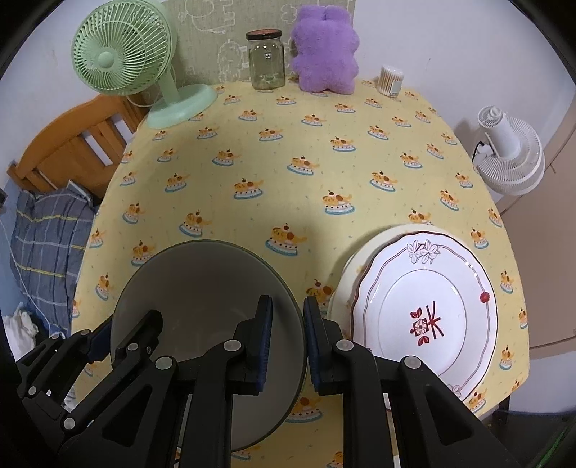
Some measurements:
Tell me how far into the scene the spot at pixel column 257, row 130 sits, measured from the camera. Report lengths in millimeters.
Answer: Looking through the camera, the spot at pixel column 257, row 130 is about 327 millimeters away.
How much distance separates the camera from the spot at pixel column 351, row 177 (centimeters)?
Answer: From the lens, the spot at pixel column 351, row 177 is about 28.1 centimeters away.
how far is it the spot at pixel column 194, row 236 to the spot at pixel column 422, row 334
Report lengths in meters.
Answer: The spot at pixel column 422, row 334 lies at a distance from the spot at pixel column 194, row 236 of about 0.273 meters.
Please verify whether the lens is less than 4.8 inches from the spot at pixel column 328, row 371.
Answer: yep
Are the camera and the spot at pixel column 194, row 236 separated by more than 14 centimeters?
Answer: yep
